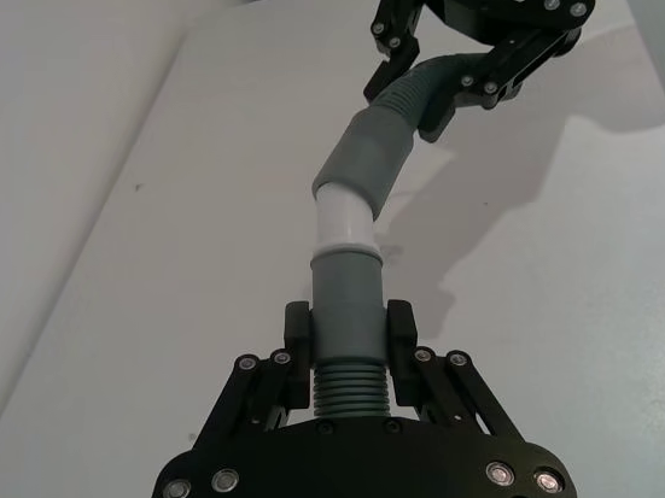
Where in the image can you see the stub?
(343,220)

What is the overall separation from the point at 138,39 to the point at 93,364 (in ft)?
1.469

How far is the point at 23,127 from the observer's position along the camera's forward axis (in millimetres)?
427

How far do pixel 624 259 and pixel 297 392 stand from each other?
286mm

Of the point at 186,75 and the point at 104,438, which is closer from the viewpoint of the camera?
the point at 104,438

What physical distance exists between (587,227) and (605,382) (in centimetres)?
12.6

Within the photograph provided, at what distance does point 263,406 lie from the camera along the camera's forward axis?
137 mm

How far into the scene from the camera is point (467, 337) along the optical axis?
319mm

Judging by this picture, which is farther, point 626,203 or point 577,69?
point 577,69

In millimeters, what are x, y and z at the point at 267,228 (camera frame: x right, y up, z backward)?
(-58, 18, -425)

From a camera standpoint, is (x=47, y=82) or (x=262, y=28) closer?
(x=47, y=82)

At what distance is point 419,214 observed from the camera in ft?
1.322

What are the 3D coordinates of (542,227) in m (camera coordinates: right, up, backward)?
(0.162, 0.017, -0.367)

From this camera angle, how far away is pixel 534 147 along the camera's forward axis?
1.385 ft

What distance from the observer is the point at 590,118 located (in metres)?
0.429

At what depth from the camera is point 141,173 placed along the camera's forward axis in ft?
1.722

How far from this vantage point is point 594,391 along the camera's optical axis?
0.280 meters

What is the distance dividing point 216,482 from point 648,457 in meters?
0.255
